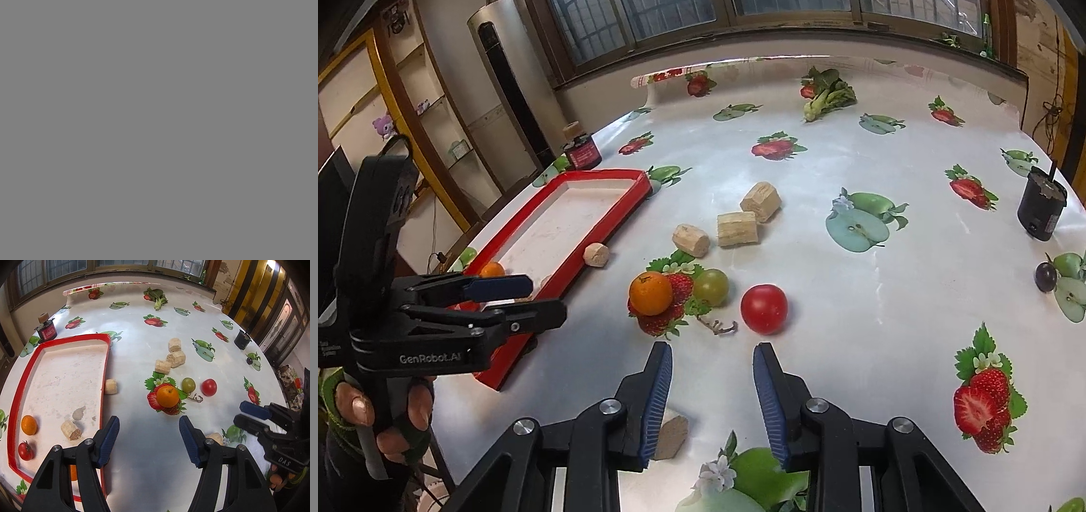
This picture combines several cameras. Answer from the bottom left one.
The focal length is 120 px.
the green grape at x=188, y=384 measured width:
2.7 cm
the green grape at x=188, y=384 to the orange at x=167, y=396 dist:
5.1 cm
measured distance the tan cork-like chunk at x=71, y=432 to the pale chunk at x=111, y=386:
9.1 cm
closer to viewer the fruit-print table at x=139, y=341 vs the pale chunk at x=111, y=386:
the pale chunk
